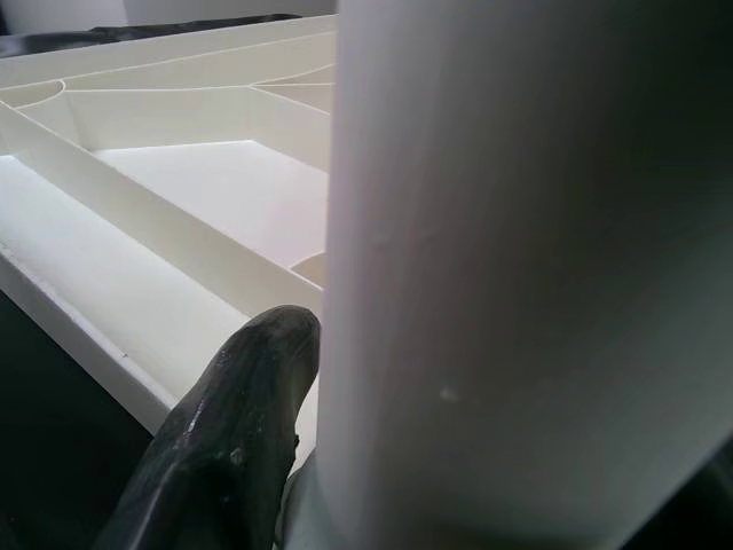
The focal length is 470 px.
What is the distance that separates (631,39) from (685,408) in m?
0.048

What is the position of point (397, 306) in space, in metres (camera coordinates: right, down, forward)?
(0.004, 0.005, 0.056)

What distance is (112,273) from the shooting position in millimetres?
170

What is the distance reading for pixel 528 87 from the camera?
46 millimetres

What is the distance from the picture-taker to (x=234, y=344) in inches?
2.95

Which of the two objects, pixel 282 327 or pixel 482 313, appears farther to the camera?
pixel 282 327

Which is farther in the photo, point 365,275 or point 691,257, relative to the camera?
point 365,275

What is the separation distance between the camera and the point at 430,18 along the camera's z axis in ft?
0.159

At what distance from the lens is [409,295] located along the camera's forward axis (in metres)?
0.055

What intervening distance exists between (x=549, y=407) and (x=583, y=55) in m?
0.042

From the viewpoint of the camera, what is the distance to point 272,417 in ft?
0.212

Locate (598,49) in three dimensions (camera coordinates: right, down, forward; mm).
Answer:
(22, -21, 44)

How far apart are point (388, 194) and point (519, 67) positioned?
0.022 m

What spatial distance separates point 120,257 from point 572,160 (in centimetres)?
17.4

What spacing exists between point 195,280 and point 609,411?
14.3 centimetres

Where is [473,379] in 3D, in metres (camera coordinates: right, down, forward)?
(0.014, 0.014, 0.061)

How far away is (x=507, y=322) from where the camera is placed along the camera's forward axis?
0.184 feet

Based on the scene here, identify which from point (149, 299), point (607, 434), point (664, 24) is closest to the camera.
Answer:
point (664, 24)

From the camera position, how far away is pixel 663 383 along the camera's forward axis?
6.0 centimetres

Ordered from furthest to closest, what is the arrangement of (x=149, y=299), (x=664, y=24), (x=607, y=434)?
(x=149, y=299)
(x=607, y=434)
(x=664, y=24)

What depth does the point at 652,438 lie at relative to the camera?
0.063 meters

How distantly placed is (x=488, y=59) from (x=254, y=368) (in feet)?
0.167

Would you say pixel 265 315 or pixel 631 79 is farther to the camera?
pixel 265 315
